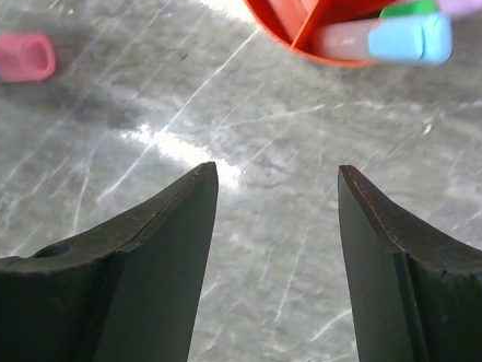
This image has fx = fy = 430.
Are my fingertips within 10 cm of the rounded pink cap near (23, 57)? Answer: nope
